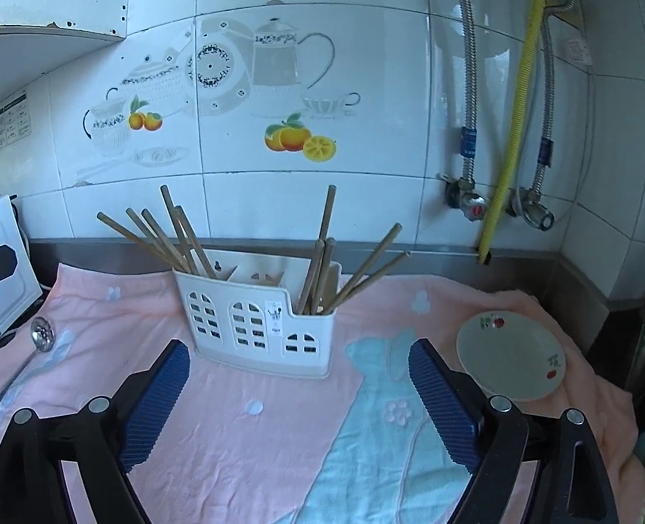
**Can you see the small flowered plate? Answer yes or no.**
Yes

**Let me know the depth of the surface at column 543, row 348.**
I'd estimate 36.9 centimeters.

**Which is nearer in depth, the surface at column 326, row 21 or the surface at column 521, row 185?**
The surface at column 326, row 21.

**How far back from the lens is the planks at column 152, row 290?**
No planks in view, so I can't say.

**Where in the image can you see the white plastic utensil holder?**
column 259, row 320

